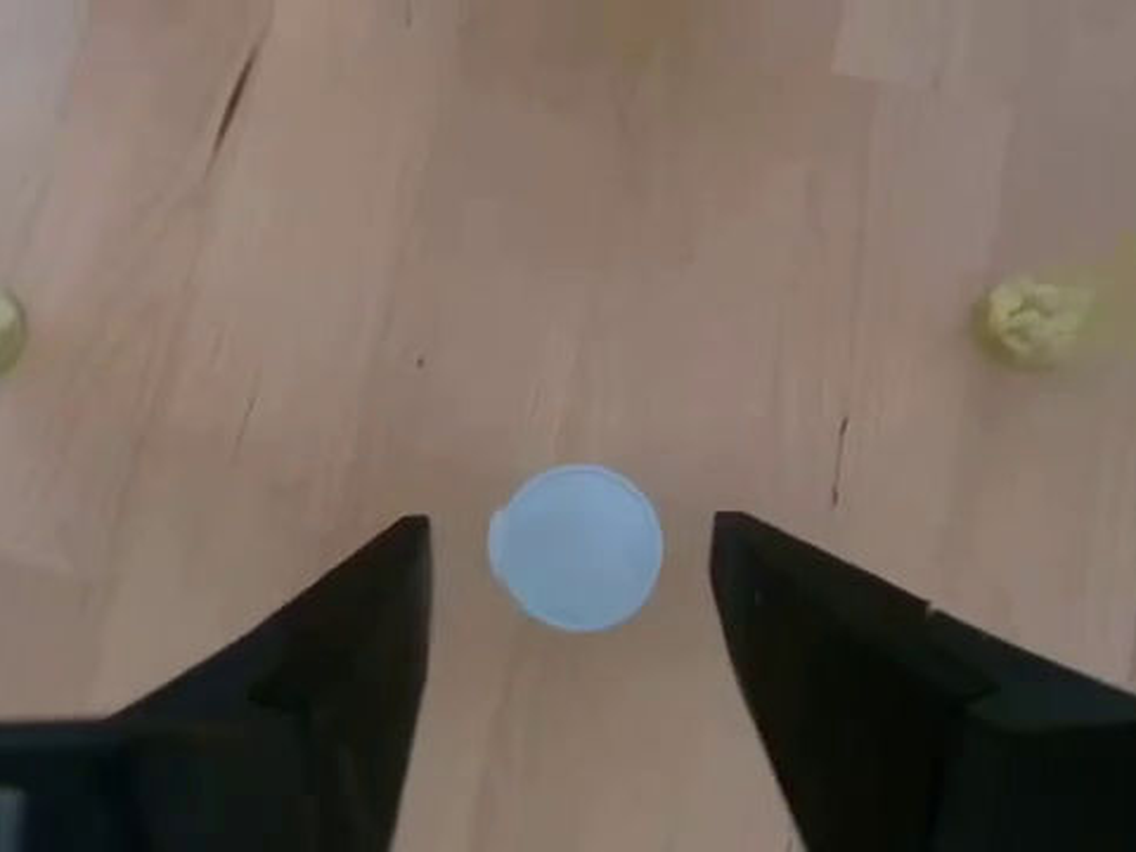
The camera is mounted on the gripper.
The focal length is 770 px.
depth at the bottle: 4.6 inches.
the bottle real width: 1.0 inches.
